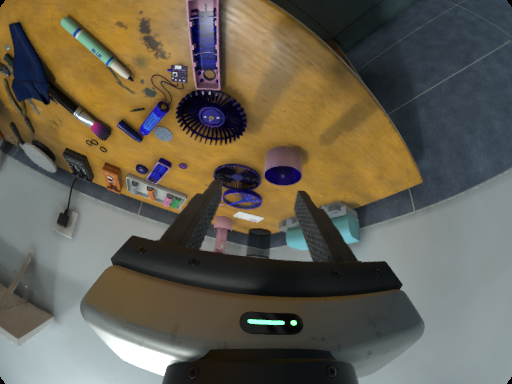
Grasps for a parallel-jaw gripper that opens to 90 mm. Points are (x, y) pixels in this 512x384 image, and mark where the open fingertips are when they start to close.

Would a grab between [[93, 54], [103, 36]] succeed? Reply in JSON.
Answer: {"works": true}

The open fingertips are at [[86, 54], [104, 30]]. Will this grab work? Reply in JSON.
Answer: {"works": true}

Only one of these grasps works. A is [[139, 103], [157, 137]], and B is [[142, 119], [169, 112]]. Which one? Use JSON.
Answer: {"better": "A", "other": "too_narrow"}

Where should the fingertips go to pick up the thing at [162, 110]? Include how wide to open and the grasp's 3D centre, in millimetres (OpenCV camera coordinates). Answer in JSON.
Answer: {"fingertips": [[143, 108], [166, 123]], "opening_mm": 40, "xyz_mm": [-137, -103, 219]}

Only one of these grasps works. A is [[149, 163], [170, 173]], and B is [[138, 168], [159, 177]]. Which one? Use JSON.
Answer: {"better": "A", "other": "off_balance"}

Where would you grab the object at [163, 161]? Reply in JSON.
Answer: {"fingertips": [[148, 164], [170, 174]]}

